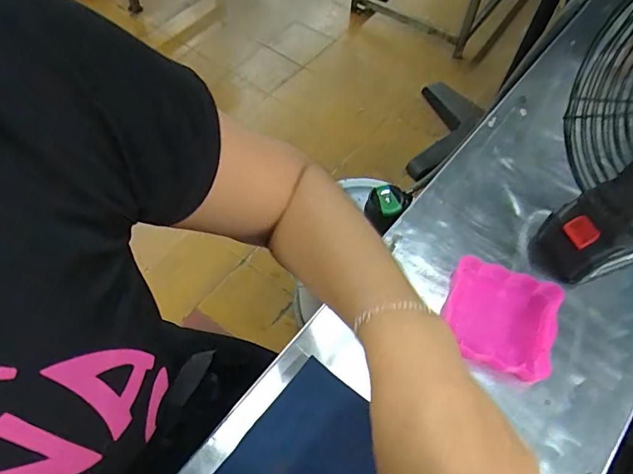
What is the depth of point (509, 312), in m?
0.460
